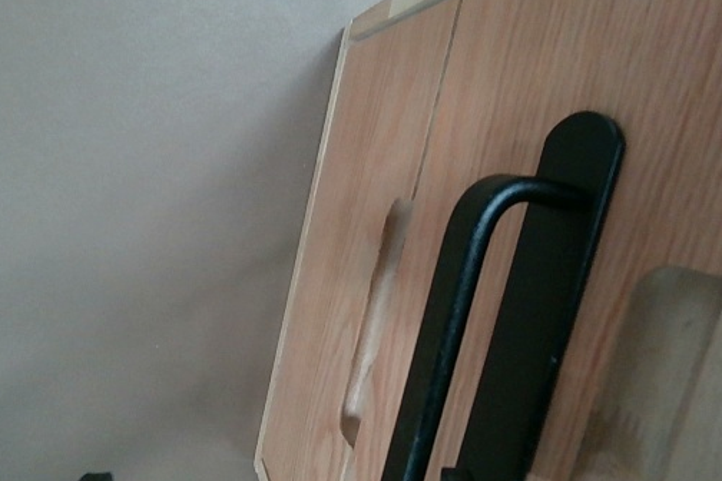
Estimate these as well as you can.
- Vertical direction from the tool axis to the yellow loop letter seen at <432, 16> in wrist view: No yellow loop letter in this image
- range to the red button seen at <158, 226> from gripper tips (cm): Not in view
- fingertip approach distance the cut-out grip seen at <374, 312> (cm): 9.9
